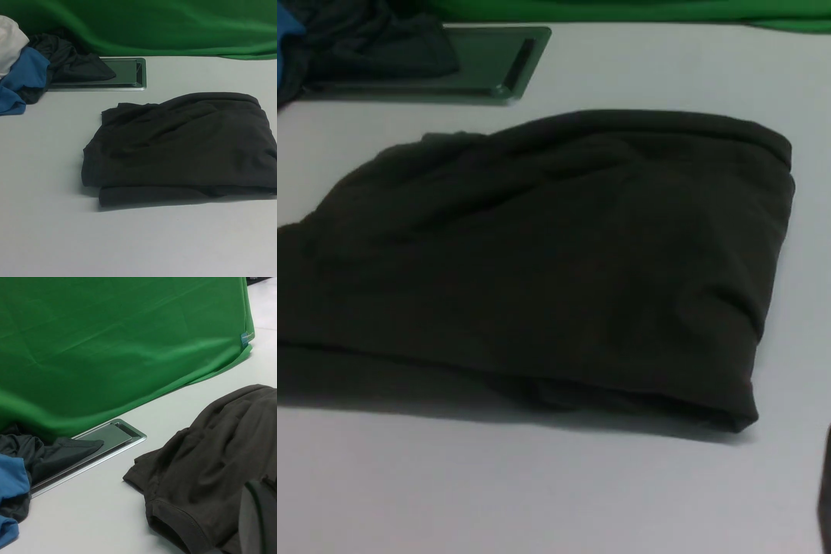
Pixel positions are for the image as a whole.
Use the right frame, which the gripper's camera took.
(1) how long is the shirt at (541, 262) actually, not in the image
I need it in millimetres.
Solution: Roughly 304 millimetres
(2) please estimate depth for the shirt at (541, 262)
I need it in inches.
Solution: Roughly 15.5 inches
